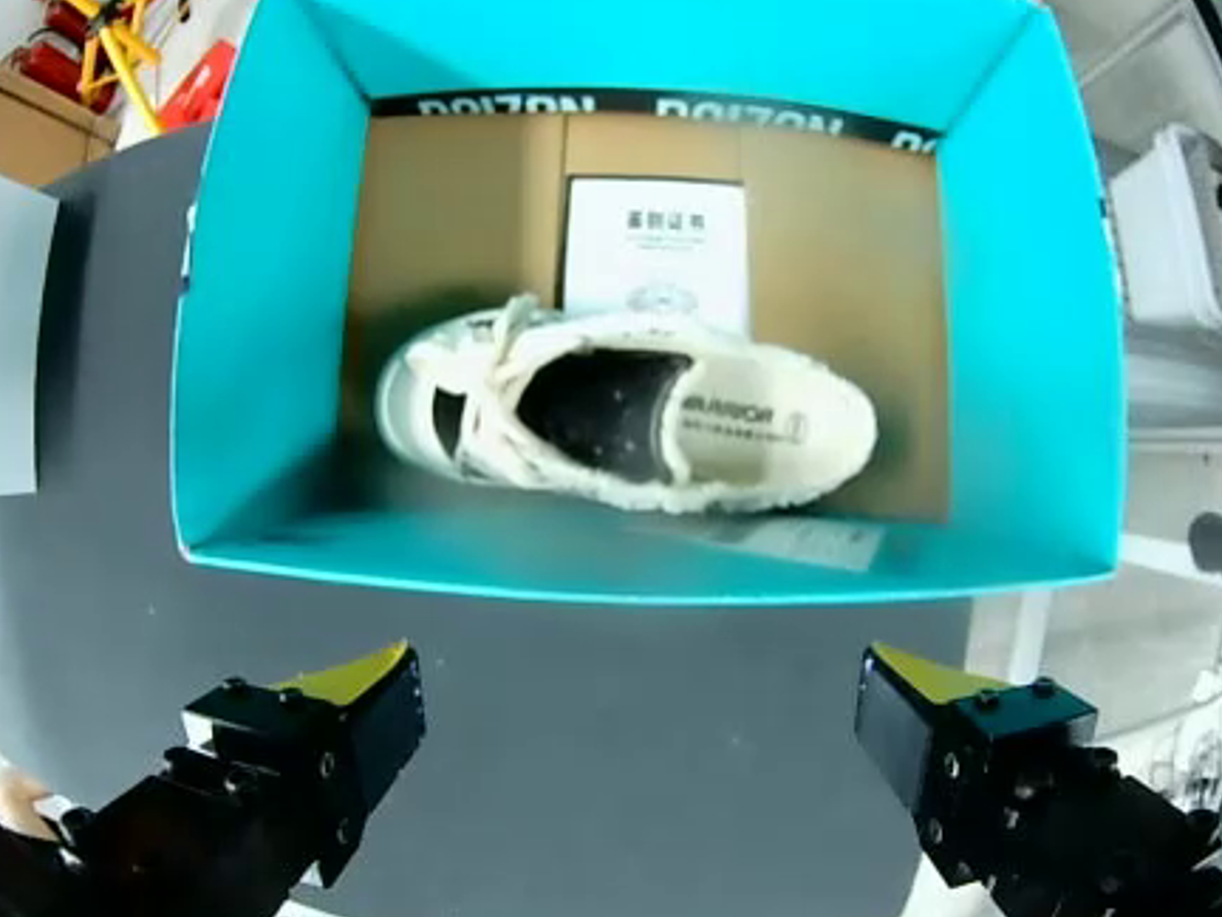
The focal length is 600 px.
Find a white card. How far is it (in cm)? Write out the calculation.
Position in the image: (652, 241)
Opposite edges: (568, 251), (746, 259)
Size in pixels = √((746 - 568)² + (259 - 251)²) = 178 px
True size ≈ 10.7 cm
Distance = focal length · true size / size in pixels = 600 · 10.7 / 178 = 36.1 cm
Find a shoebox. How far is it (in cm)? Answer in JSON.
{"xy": [400, 151], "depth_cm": 33.8}
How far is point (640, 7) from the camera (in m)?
0.24
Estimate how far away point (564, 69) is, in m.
0.29
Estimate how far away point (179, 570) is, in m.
0.34
